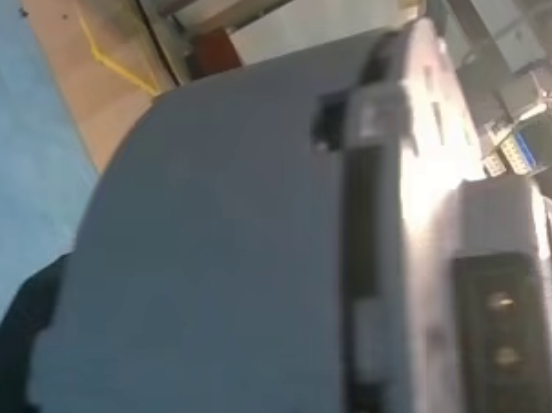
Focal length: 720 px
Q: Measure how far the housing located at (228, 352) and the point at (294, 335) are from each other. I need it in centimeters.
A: Looks like 0.6 cm.
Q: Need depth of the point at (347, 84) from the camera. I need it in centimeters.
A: Depth: 7.2 cm.
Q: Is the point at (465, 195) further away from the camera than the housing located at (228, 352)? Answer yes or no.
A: Yes.
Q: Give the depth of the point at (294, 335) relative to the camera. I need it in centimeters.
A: It's 6.0 cm away.
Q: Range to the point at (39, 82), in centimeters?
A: Looks like 40.1 cm.
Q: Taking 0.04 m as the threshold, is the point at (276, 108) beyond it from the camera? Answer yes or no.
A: Yes.
